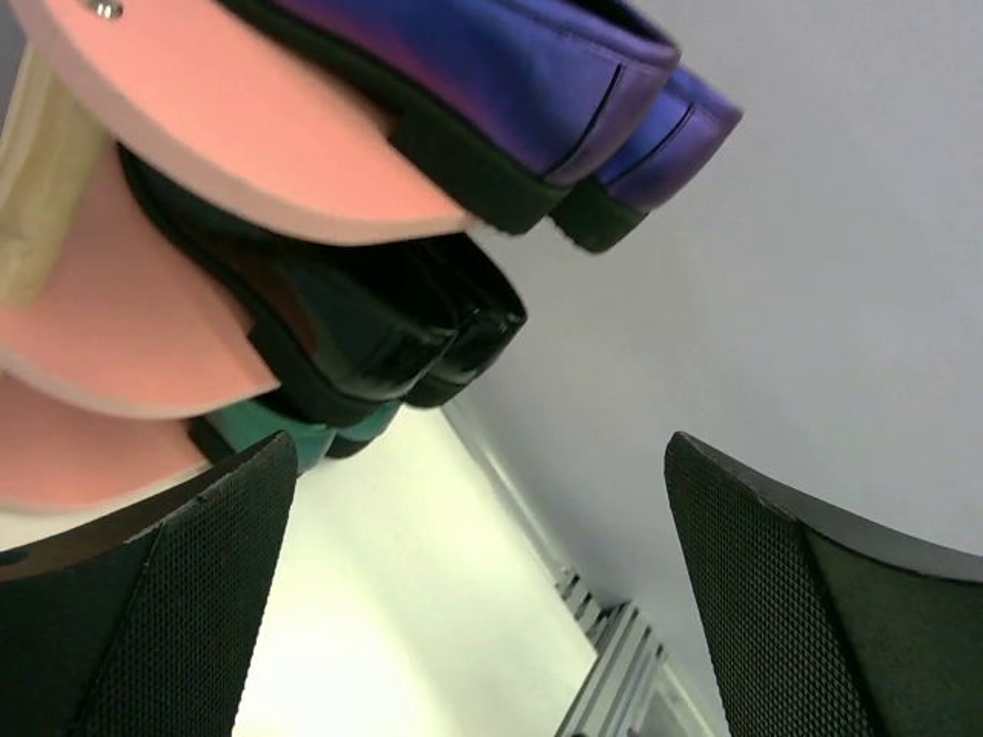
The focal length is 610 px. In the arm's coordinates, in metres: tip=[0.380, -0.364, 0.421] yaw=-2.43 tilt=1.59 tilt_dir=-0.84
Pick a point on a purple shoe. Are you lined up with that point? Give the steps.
Purple shoe: at (691, 122)
Where the gripper would land, going straight down: (67, 721)
Error right in the picture ~ 0.094 m
Error up in the picture ~ 0.208 m
Picture right, in the arm's axes = (cos(yaw), sin(yaw)) = (cos(-2.43), sin(-2.43)) = (-0.757, -0.653)
Picture up, in the arm's axes = (-sin(yaw), cos(yaw)) = (0.653, -0.757)
Move = error right * picture right + error up * picture up = 0.094 * (-0.757, -0.653) + 0.208 * (0.653, -0.757) = (0.065, -0.219) m
Goal = tip + move = (0.380, -0.364) + (0.065, -0.219) = (0.445, -0.583) m
Length of the move = sqrt(0.065**2 + (-0.219)**2) = 0.228 m
Lined up (within 0.02 m)? 0.228 >= 0.02, so no
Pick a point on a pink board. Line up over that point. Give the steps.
Pink board: at (254, 129)
Where the gripper would land, going straight down: (67, 721)
Error right in the picture ~ -0.074 m, ignoring height (the point only appears right of the landing spot because of the viewpoint)
Error up in the picture ~ 0.118 m
Picture right, in the arm's axes = (cos(yaw), sin(yaw)) = (cos(-2.43), sin(-2.43)) = (-0.757, -0.653)
Picture up, in the arm's axes = (-sin(yaw), cos(yaw)) = (0.653, -0.757)
Move = error right * picture right + error up * picture up = -0.074 * (-0.757, -0.653) + 0.118 * (0.653, -0.757) = (0.133, -0.041) m
Goal = tip + move = (0.380, -0.364) + (0.133, -0.041) = (0.513, -0.405) m
Length of the move = sqrt(0.133**2 + (-0.041)**2) = 0.139 m
Lined up before the move (within 0.02 m)? 0.139 >= 0.02, so no
